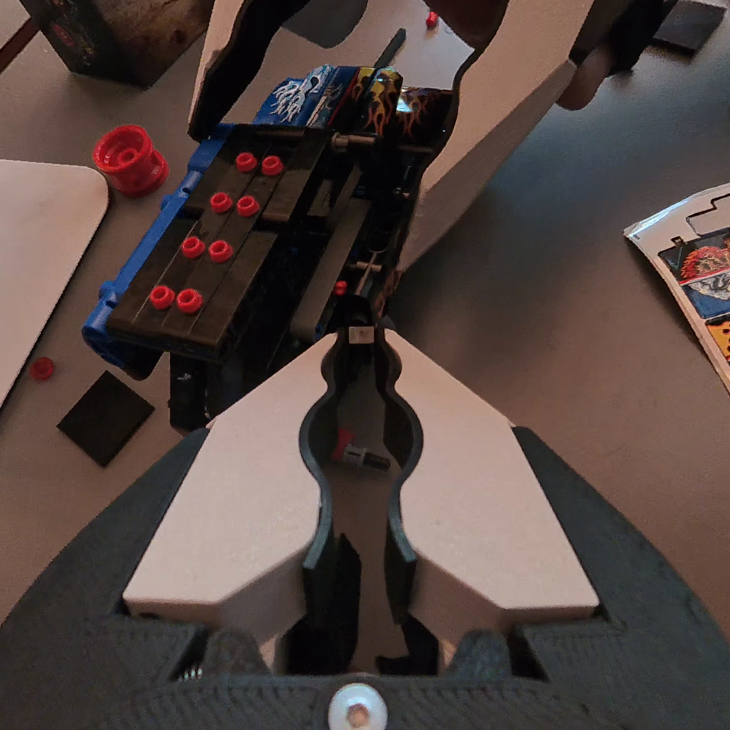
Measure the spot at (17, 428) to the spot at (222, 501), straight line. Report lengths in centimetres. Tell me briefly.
They're about 19.1 cm apart.

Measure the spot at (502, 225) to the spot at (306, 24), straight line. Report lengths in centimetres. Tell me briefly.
They're about 11.0 cm apart.

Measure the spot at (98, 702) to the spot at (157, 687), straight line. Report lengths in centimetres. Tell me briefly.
They're about 0.6 cm apart.

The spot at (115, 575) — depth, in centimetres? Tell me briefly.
I'd estimate 6.6 cm.

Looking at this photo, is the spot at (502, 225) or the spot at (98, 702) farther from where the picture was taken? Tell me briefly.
The spot at (502, 225) is farther.

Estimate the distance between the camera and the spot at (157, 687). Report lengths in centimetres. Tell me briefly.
Approximately 5.3 cm.

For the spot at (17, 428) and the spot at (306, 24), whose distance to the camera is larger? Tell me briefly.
The spot at (17, 428) is more distant.

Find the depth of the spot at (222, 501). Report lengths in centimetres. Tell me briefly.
I'd estimate 7.7 cm.

